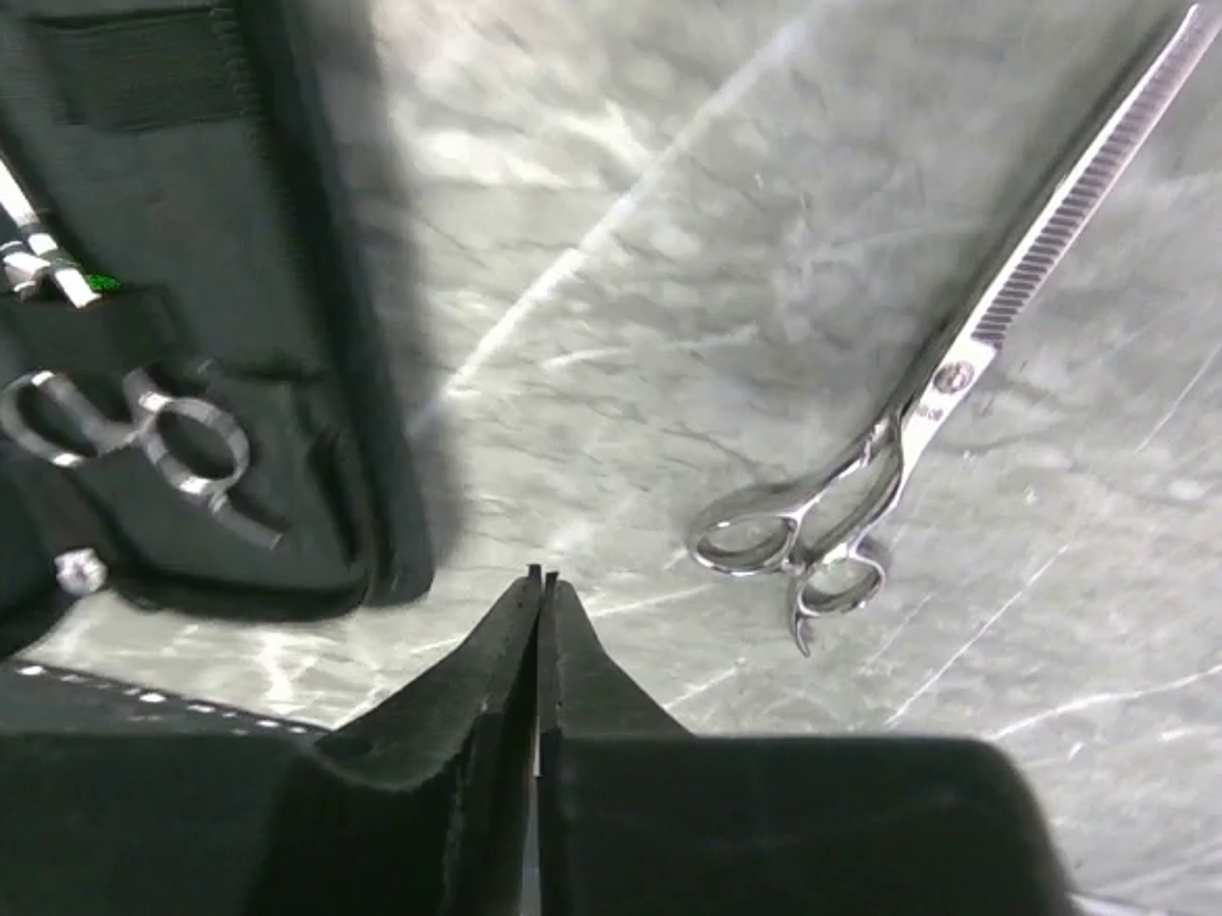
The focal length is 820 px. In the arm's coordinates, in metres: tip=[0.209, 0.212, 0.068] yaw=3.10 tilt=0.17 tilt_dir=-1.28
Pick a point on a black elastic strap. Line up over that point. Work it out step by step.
Black elastic strap: pixel (132, 71)
Going straight down, the gripper lands at: (564, 422)
Gap right in the image ≈ -0.070 m
Gap up in the image ≈ 0.077 m
Image right, in the arm's axes = (cos(yaw), sin(yaw)) = (cos(3.10), sin(3.10)) = (-0.999, 0.042)
Image up, in the arm's axes = (-sin(yaw), cos(yaw)) = (-0.042, -0.999)
Move = gap right * image right + gap up * image up = -0.070 * (-0.999, 0.042) + 0.077 * (-0.042, -0.999) = (0.067, -0.080) m
Target = tip + move = (0.209, 0.212) + (0.067, -0.080) = (0.276, 0.132) m
Length of the move = sqrt(0.067^2 + (-0.080)^2) = 0.104 m
Already lined up (within 0.02 m)? 0.104 >= 0.02, so no
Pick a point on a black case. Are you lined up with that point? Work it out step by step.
Black case: pixel (165, 123)
Going straight down, the gripper lands at: (564, 422)
Gap right in the image ≈ -0.068 m
Gap up in the image ≈ 0.068 m
Image right, in the arm's axes = (cos(yaw), sin(yaw)) = (cos(3.10), sin(3.10)) = (-0.999, 0.042)
Image up, in the arm's axes = (-sin(yaw), cos(yaw)) = (-0.042, -0.999)
Move = gap right * image right + gap up * image up = -0.068 * (-0.999, 0.042) + 0.068 * (-0.042, -0.999) = (0.065, -0.071) m
Target = tip + move = (0.209, 0.212) + (0.065, -0.071) = (0.274, 0.141) m
Length of the move = sqrt(0.065^2 + (-0.071)^2) = 0.096 m
Lined up (within 0.02 m)? 0.096 >= 0.02, so no
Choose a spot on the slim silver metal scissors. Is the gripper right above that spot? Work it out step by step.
Slim silver metal scissors: pixel (960, 352)
Going straight down, the gripper lands at: (564, 422)
Gap right in the image ≈ 0.082 m
Gap up in the image ≈ 0.023 m
Image right, in the arm's axes = (cos(yaw), sin(yaw)) = (cos(3.10), sin(3.10)) = (-0.999, 0.042)
Image up, in the arm's axes = (-sin(yaw), cos(yaw)) = (-0.042, -0.999)
Move = gap right * image right + gap up * image up = 0.082 * (-0.999, 0.042) + 0.023 * (-0.042, -0.999) = (-0.083, -0.020) m
Target = tip + move = (0.209, 0.212) + (-0.083, -0.020) = (0.126, 0.192) m
Length of the move = sqrt((-0.083)^2 + (-0.020)^2) = 0.085 m
Lined up (within 0.02 m)? 0.085 >= 0.02, so no
